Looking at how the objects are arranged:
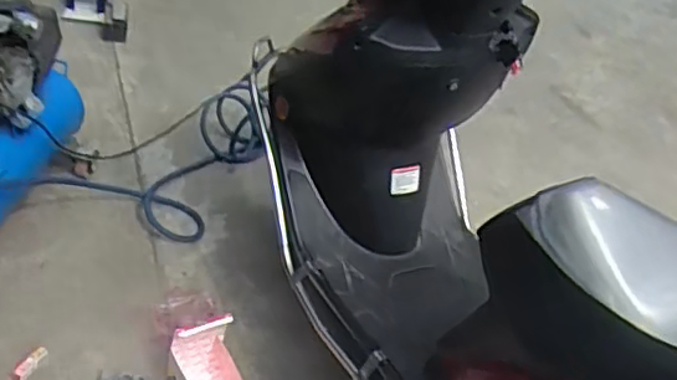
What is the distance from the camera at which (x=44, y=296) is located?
5.244ft

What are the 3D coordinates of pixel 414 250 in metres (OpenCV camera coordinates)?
(0.152, 0.121, 1.534)

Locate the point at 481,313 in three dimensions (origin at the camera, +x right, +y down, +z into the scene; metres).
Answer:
(0.214, 0.185, 1.152)

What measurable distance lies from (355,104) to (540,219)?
1.389 ft

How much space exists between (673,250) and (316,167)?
707 mm

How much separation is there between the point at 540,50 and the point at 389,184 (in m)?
1.06

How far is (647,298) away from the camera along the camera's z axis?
872 mm

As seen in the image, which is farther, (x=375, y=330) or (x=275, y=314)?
(x=275, y=314)

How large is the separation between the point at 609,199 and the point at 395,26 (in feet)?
1.36

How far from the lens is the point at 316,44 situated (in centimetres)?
141.1

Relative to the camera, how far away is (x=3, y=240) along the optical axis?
168.2cm

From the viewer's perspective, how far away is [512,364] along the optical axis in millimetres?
1032

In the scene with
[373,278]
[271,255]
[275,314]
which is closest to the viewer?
[373,278]

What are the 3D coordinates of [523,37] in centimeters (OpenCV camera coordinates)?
(31.8, -26.2, 130.2)

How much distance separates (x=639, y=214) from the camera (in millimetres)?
1027

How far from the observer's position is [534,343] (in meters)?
1.01

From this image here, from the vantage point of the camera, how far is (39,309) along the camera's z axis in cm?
157.3

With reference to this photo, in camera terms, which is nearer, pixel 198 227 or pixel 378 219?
pixel 378 219

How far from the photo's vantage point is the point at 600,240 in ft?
3.26

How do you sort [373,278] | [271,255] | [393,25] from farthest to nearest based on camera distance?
[271,255]
[373,278]
[393,25]

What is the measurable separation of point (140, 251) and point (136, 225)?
0.221 ft

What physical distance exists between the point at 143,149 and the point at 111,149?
9.1 centimetres
